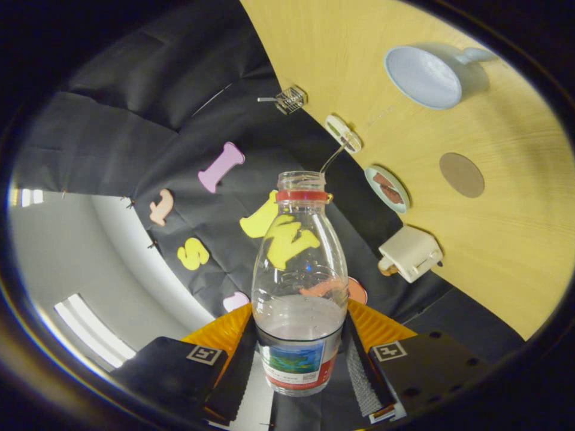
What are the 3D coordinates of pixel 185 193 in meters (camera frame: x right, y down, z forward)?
(-0.509, -0.133, 0.887)

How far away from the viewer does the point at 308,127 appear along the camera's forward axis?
78.2cm

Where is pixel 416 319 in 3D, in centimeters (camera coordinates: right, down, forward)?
(64.8, 59.8, 69.3)

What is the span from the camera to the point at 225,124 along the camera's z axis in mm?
869

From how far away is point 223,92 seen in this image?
2.790 ft

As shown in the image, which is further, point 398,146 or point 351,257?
point 351,257

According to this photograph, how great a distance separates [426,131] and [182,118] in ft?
3.889

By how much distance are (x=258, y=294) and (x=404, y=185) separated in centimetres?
51.4

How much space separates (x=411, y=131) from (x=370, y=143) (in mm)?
236

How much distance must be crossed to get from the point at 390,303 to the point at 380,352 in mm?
959

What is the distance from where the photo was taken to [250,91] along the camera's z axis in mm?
819

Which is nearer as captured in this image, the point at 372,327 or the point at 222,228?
the point at 372,327

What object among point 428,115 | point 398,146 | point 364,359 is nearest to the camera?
point 364,359

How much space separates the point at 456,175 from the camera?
0.218 meters

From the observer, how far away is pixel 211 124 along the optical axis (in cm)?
88.5

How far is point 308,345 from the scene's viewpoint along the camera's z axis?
0.278ft

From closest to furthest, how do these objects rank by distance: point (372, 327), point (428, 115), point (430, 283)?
point (372, 327)
point (428, 115)
point (430, 283)

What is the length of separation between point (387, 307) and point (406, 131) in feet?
2.979

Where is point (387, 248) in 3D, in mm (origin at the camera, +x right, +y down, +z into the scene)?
(330, 122, 584)

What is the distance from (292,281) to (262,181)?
2.522 ft

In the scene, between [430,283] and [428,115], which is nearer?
[428,115]

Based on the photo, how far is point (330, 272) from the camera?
97 millimetres

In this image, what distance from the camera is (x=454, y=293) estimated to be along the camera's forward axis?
0.642 m
